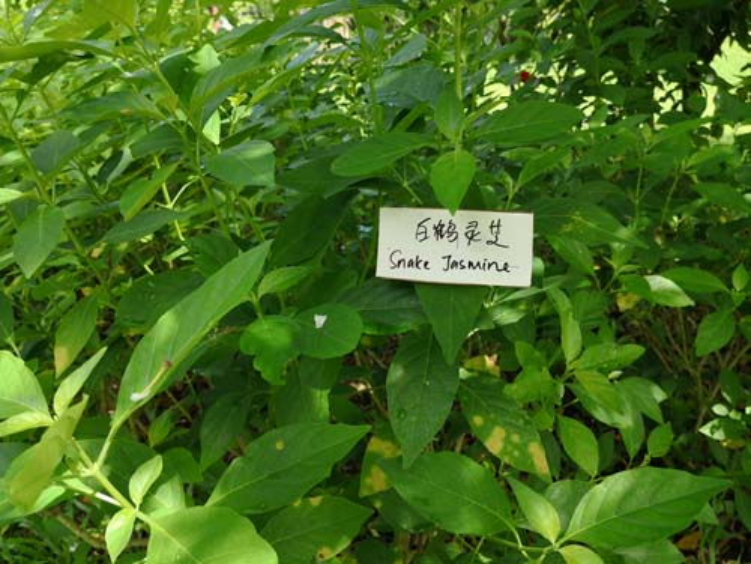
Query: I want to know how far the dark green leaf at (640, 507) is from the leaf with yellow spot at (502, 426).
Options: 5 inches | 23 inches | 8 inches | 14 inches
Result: 5 inches
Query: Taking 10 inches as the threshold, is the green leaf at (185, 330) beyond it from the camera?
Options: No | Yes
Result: Yes
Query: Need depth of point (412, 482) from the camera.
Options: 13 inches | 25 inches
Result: 25 inches
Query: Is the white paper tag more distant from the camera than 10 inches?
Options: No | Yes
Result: Yes
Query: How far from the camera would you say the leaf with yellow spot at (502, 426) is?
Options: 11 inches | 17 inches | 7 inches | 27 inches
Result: 27 inches
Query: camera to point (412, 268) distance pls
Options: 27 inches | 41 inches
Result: 27 inches
